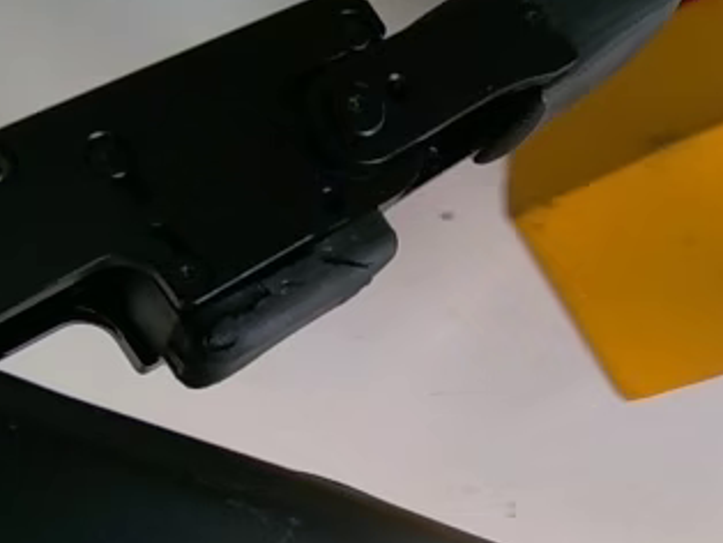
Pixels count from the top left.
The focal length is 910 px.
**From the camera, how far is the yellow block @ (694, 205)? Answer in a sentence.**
The yellow block @ (694, 205) appears at a camera distance of 137 millimeters.

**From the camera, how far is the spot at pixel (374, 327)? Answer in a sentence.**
The spot at pixel (374, 327) appears at a camera distance of 292 millimeters.

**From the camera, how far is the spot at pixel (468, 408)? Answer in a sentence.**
The spot at pixel (468, 408) appears at a camera distance of 308 millimeters.

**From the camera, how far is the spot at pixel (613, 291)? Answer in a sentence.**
The spot at pixel (613, 291) appears at a camera distance of 149 millimeters.

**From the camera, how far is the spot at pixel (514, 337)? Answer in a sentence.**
The spot at pixel (514, 337) appears at a camera distance of 285 millimeters.

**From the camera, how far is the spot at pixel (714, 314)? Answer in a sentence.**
The spot at pixel (714, 314) appears at a camera distance of 148 millimeters.

